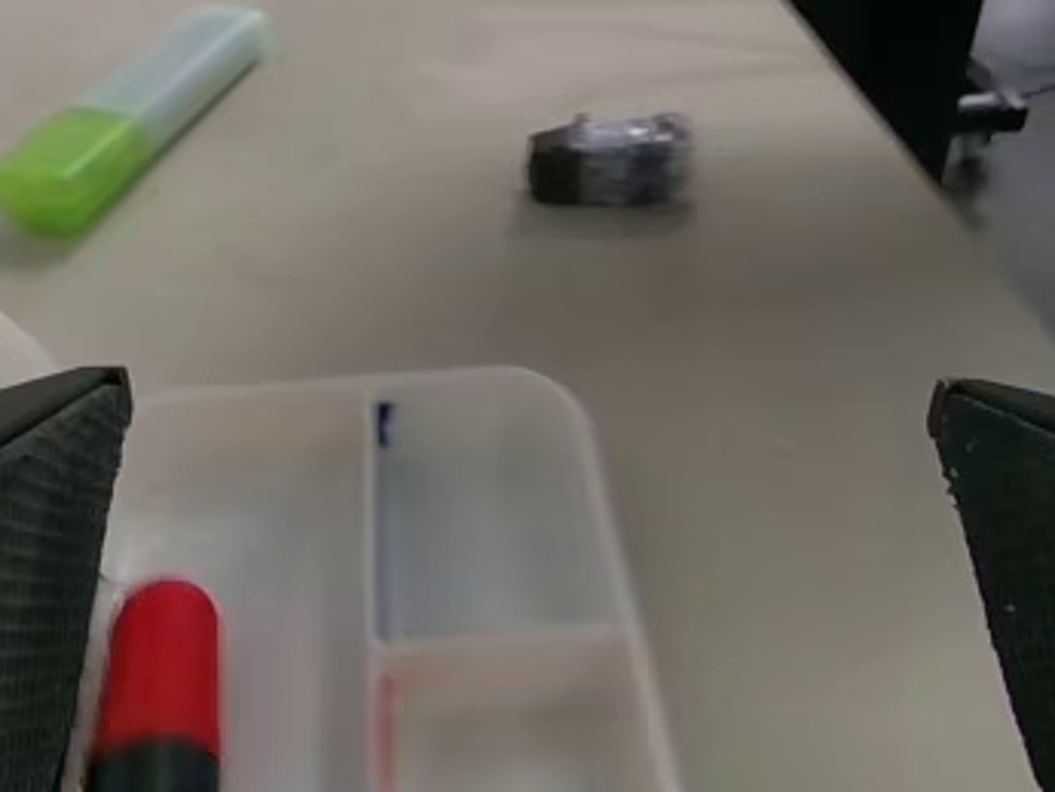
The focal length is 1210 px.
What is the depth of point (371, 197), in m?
0.302
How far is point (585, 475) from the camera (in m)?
0.208
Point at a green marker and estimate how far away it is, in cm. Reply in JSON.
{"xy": [90, 151], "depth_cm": 28.8}
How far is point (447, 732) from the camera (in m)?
0.174
